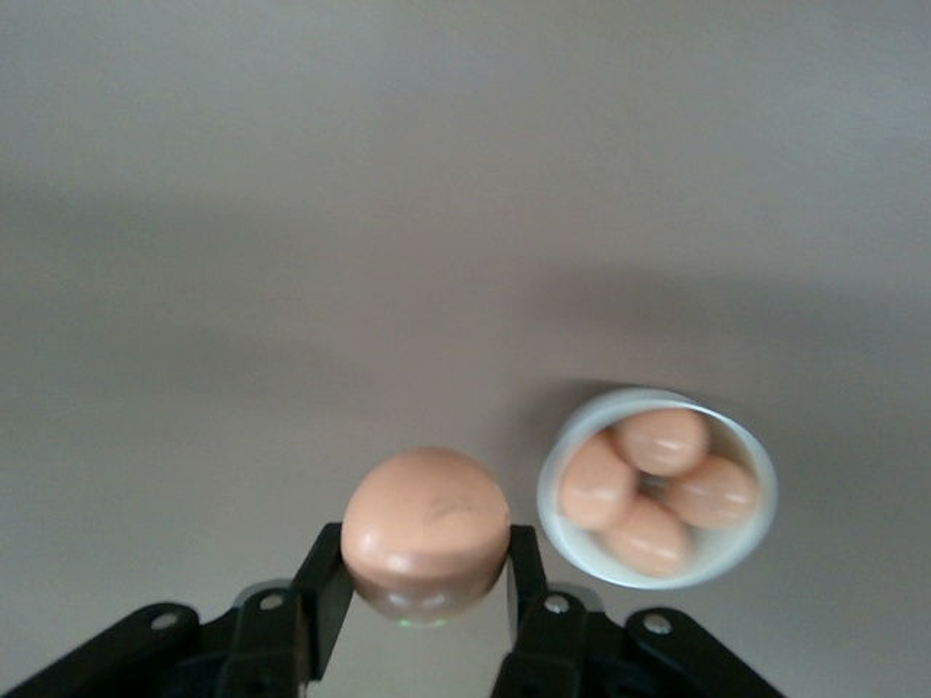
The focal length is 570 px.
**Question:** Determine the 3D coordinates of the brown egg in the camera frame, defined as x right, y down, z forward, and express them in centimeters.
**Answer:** (-1.0, 4.3, 13.4)

